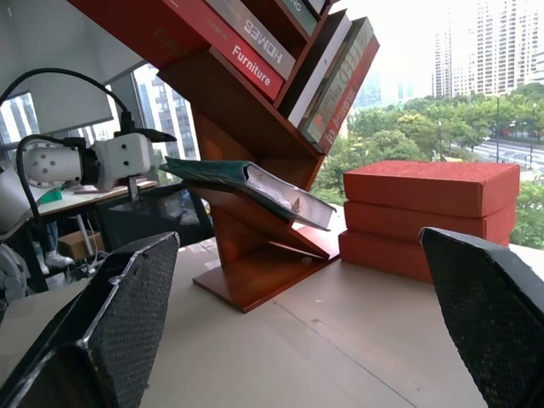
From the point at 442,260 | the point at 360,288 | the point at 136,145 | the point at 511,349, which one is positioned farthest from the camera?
the point at 360,288

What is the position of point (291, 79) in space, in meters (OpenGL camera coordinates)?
(0.033, 0.171, -0.459)

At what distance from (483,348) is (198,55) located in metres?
0.405

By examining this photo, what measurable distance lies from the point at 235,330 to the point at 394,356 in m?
0.198

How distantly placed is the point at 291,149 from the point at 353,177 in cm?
10.9

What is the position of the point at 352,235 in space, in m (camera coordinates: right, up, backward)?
(0.140, -0.053, -0.550)

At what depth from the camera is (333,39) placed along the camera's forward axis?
0.478 metres

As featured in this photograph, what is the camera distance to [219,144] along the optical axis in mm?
599

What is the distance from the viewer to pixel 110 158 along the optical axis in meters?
0.383

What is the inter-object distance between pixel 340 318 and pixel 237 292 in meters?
0.164

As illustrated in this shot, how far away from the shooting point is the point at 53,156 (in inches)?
14.71

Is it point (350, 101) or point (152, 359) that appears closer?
point (152, 359)

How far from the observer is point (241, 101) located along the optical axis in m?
0.468

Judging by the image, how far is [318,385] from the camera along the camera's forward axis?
1.088 ft

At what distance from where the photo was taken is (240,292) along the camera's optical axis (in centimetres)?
51.2

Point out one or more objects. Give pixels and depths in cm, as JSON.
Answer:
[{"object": "book", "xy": [248, 184], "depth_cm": 35.8}]

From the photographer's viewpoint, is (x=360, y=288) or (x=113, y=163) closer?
(x=113, y=163)

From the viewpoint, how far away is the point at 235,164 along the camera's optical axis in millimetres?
362
